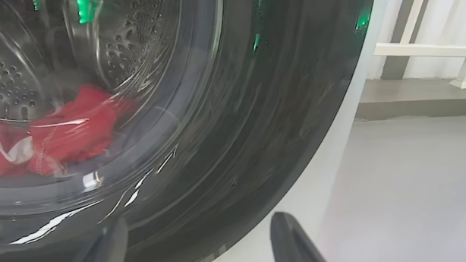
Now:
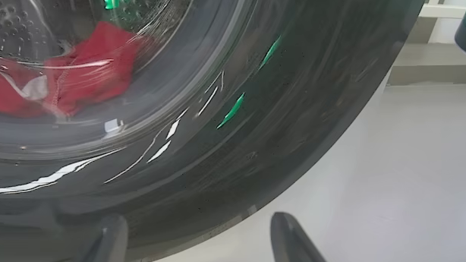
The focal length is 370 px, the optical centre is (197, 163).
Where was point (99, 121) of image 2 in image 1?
[81, 178]
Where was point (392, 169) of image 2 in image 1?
[371, 203]
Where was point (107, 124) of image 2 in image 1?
[85, 179]
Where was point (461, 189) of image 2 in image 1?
[437, 221]
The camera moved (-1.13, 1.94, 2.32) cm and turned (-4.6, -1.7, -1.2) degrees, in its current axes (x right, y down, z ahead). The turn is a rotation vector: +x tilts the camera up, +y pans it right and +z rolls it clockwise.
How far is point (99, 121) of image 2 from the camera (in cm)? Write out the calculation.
Same point in image 1: (81, 178)
Lens distortion: small
Without the rotation = (81, 178) rotated by (4.6, 1.7, 1.2) degrees = (93, 146)
Parallax in y = 146 − 121 = 25 px
Pixels from centre = 146 − 163 = -17 px
Depth = (focal length × move down − pixels from centre × move ahead) ÷ parallax = (370 × 1.94 − (-17) × 2.32) ÷ 25 = (717.8 − (-39.44)) ÷ 25 = 757.24 ÷ 25 = 30.3 cm
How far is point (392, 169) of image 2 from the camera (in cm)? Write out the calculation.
Same point in image 1: (371, 203)
Lens distortion: small
Without the rotation = (371, 203) rotated by (4.6, 1.7, 1.2) degrees = (383, 177)
Parallax in x = 383 − 392 = -9 px, too small to triangulate
Estimated depth ≈ 84.0 cm
